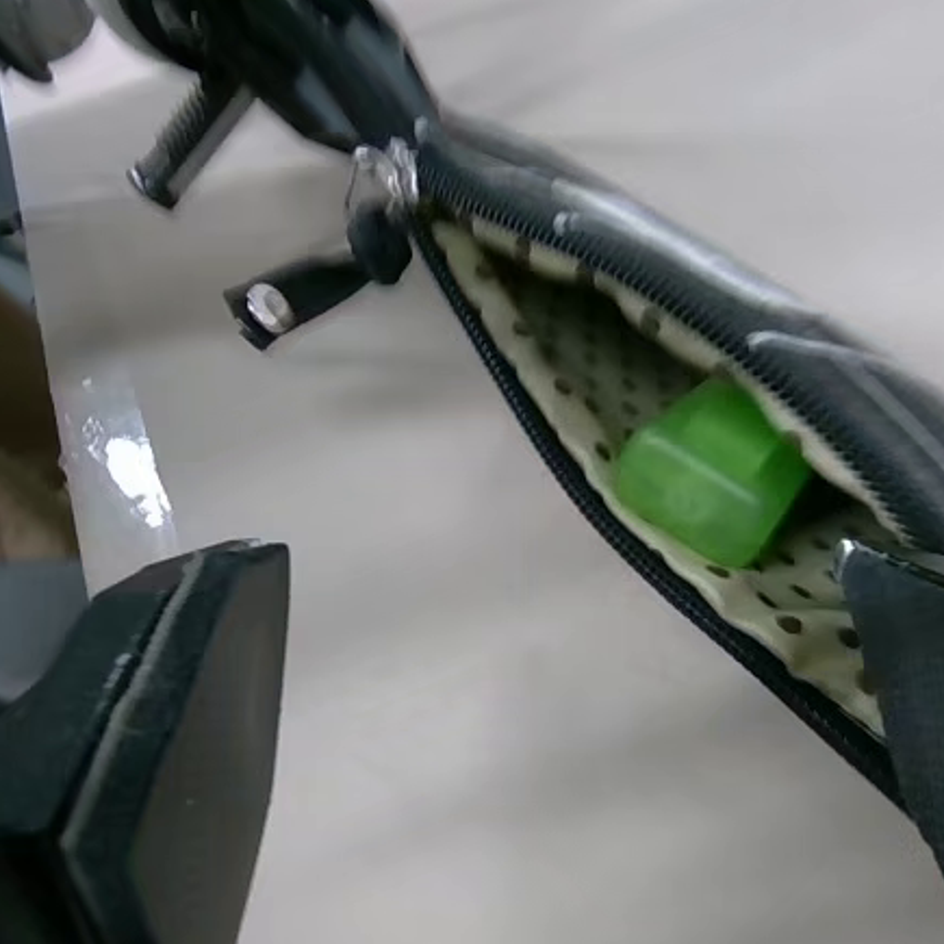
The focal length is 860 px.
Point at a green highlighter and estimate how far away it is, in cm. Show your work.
Location: (706, 469)
Edges: (649, 423), (781, 517)
Size in the image = √((781 - 649)² + (517 - 423)²) = 162 px
Physical size ≈ 2.7 cm
Depth = focal length · physical size / size in the image = 860 · 2.7 / 162 = 14.3 cm
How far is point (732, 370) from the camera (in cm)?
14.5
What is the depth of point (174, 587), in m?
0.075
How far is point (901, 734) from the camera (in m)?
0.088
